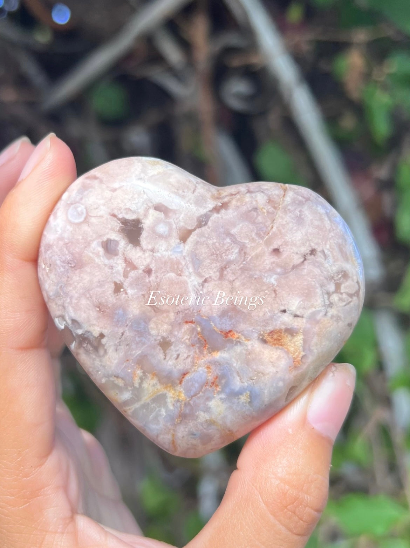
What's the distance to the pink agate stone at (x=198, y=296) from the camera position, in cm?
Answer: 13.4
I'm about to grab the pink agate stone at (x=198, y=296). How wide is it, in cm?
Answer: 6.4
